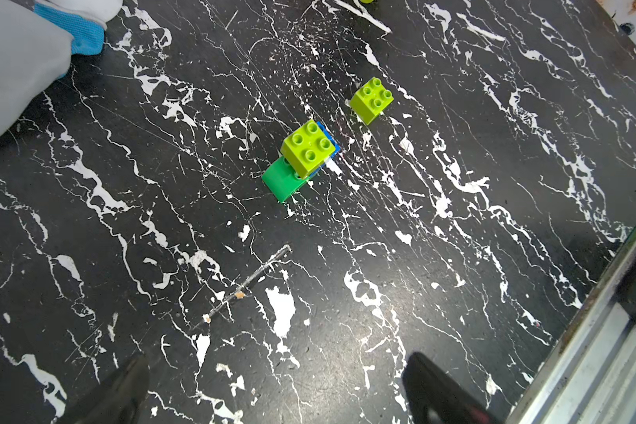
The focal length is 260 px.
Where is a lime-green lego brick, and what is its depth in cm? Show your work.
Pixel: (372, 97)
Opposite edges: (359, 88), (381, 110)
Apparent size = √((381 − 359)² + (110 − 88)²) = 31 px
True size ≈ 3.1 cm
Depth = focal length × true size ÷ apparent size = 260 × 3.1 ÷ 31 = 26.0 cm
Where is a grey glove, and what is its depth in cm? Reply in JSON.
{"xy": [0, 56], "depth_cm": 21.5}
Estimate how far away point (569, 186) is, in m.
0.321
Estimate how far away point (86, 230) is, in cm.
22.8
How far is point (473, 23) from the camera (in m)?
0.348
